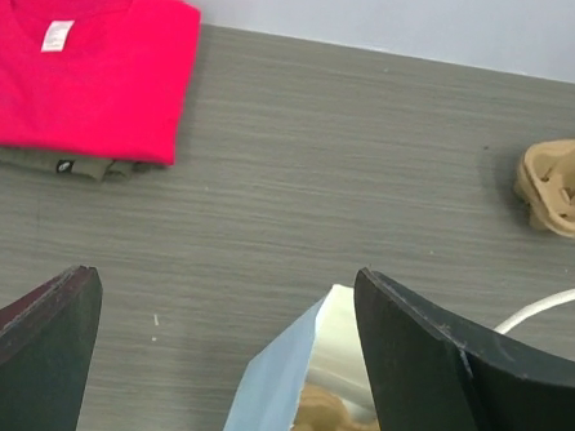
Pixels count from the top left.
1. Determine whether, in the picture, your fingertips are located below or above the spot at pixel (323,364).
above
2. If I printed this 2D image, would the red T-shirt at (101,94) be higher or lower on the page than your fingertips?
higher
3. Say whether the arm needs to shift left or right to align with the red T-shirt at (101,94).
left
